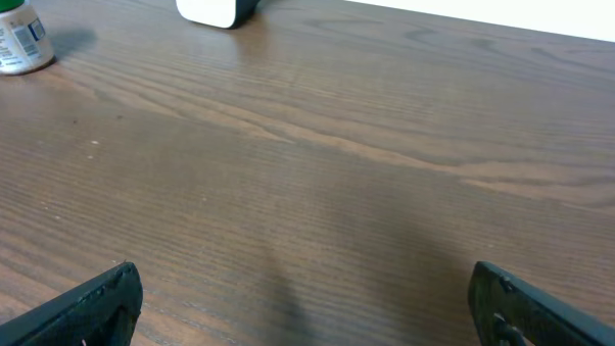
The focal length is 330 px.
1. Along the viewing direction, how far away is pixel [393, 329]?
18.6 centimeters
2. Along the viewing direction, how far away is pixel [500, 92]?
36.0 centimeters
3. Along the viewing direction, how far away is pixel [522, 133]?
31.4 centimeters
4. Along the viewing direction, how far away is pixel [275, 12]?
47.8 centimeters
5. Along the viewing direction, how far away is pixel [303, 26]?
45.0 centimeters
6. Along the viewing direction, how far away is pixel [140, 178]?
25.1 centimeters
